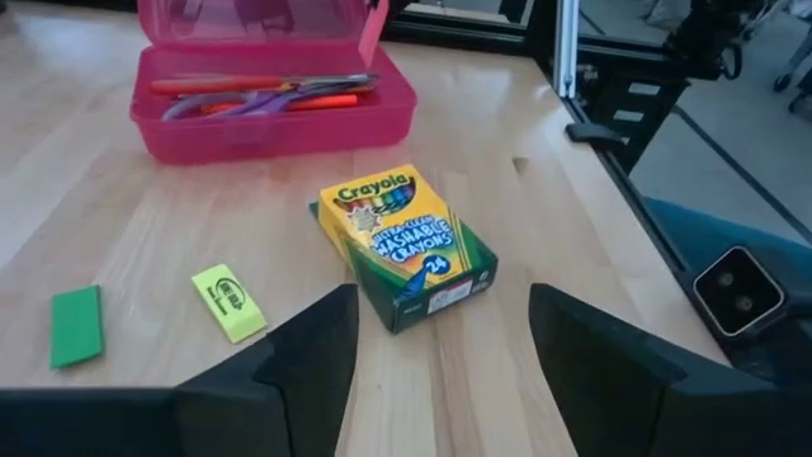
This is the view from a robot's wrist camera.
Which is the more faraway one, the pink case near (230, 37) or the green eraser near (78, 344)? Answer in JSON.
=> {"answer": "pink case"}
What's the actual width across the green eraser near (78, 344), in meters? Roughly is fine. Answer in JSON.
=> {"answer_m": 0.02}
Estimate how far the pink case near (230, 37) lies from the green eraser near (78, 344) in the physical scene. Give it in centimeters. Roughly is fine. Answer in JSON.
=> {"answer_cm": 31}
